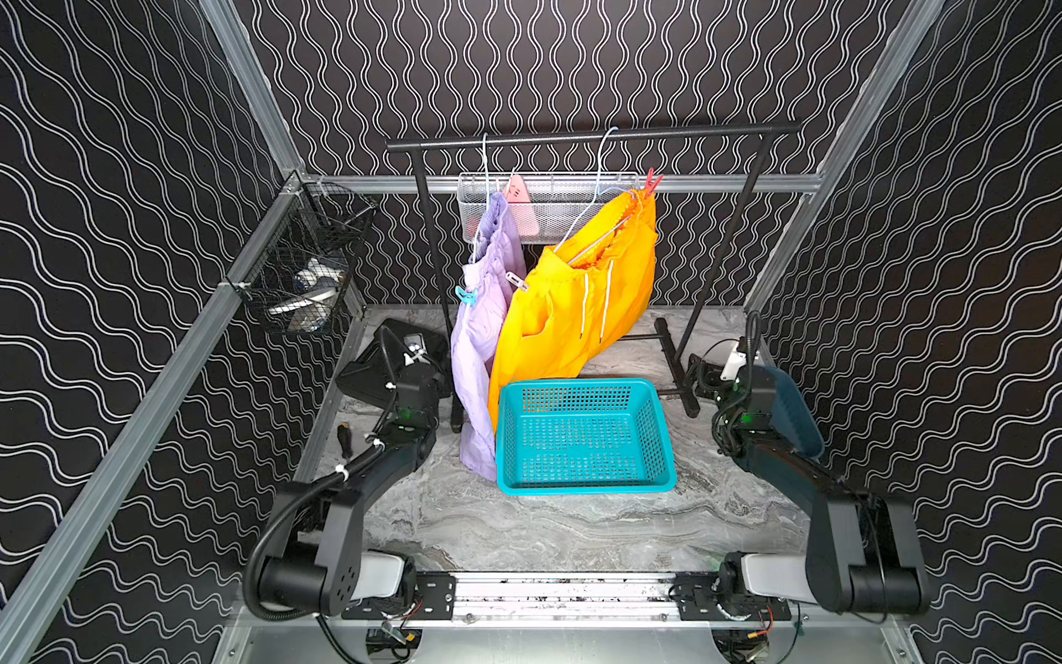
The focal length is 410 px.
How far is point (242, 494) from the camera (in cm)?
77.3
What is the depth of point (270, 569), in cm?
43.3
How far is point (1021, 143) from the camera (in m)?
0.554
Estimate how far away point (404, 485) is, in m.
0.898
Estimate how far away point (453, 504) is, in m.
0.870
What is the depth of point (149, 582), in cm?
58.6
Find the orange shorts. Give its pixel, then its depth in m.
(581, 300), 0.806 m
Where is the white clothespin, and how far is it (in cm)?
(511, 277), 63.4 cm
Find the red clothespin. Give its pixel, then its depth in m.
(651, 185), 0.793 m
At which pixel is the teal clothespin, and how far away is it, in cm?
(466, 296), 57.6 cm
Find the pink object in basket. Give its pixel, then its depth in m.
(522, 211), 0.879 m
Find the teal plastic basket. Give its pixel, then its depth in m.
(556, 436), 0.972 m
